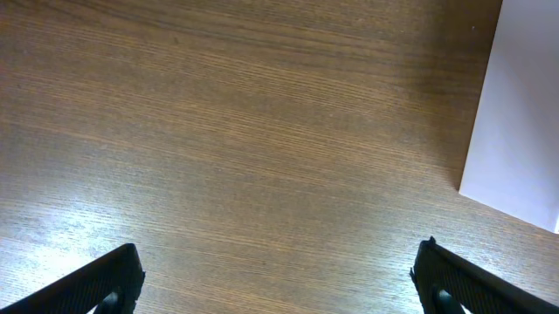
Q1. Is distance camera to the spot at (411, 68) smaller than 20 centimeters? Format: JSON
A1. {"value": false}

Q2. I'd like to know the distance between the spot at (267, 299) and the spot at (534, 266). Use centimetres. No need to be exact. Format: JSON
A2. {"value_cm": 26}

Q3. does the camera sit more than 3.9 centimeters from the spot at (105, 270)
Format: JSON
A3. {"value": true}

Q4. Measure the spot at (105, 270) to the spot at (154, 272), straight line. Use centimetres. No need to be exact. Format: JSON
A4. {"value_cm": 23}

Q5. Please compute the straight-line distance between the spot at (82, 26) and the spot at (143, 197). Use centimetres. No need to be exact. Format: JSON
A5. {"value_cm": 16}

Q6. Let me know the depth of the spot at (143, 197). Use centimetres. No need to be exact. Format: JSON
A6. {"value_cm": 26}

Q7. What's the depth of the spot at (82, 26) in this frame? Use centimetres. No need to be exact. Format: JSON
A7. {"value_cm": 24}

